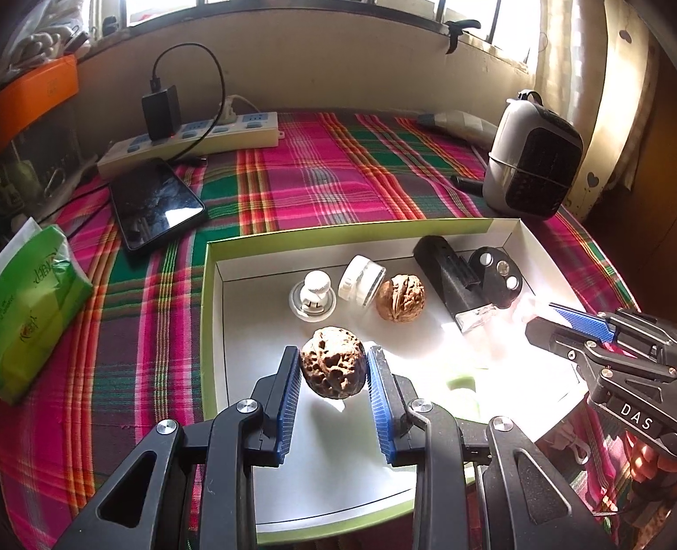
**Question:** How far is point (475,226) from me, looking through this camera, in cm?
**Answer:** 18.7 centimeters

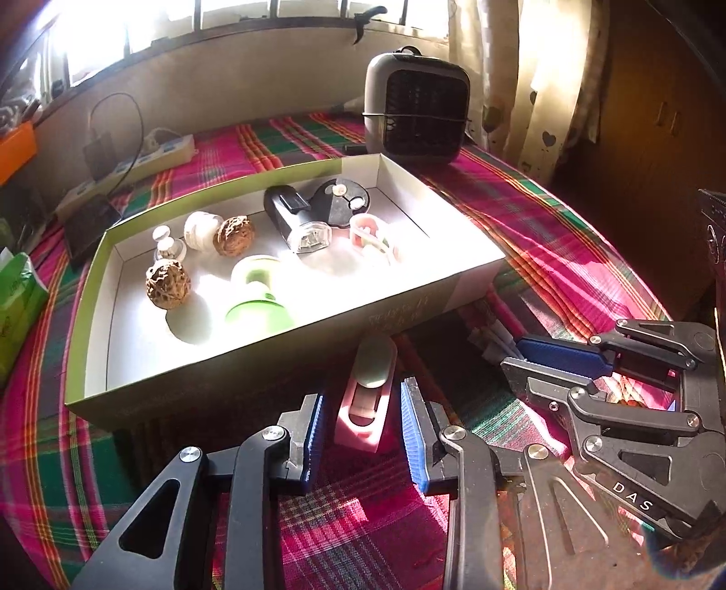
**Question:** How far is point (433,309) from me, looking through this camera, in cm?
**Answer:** 14.5 centimeters

